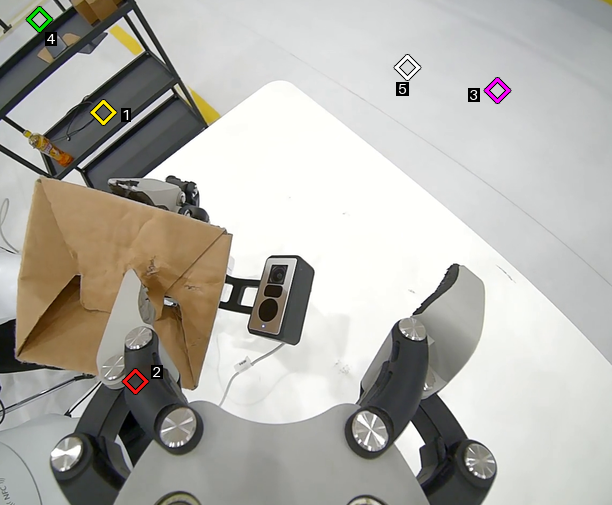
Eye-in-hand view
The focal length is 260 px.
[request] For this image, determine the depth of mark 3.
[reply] It's 1.3 m away.
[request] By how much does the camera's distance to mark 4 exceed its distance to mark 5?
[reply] I'd say 0.8 m.
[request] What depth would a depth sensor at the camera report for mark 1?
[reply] 1.2 m.
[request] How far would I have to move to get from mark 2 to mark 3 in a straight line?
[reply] Around 1.8 m.
